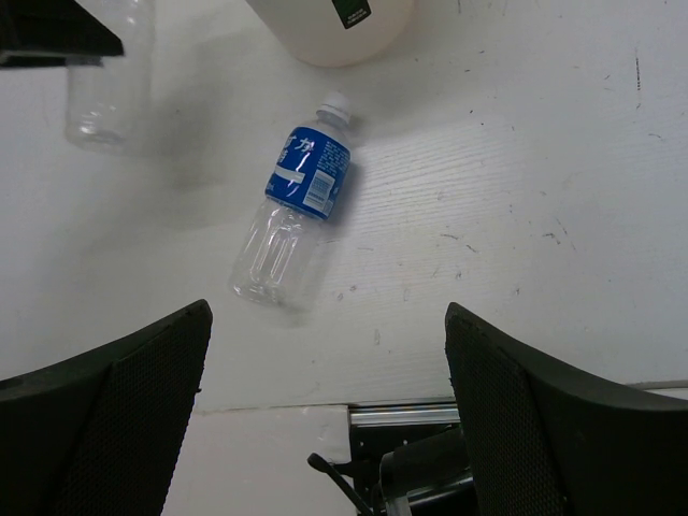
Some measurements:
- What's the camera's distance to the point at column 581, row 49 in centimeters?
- Looks like 37.1 cm.
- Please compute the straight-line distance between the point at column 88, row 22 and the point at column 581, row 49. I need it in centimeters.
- It's about 41.0 cm.
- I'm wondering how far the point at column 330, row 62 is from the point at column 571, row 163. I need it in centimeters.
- Close to 24.5 cm.
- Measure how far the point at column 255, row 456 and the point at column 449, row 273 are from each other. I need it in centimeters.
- Best guess: 26.1 cm.
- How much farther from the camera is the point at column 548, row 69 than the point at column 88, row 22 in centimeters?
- The point at column 548, row 69 is 5.9 cm farther back.
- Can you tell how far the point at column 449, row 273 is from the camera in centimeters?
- Roughly 38.3 cm.
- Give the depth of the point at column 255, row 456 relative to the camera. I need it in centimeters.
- 41.6 cm.
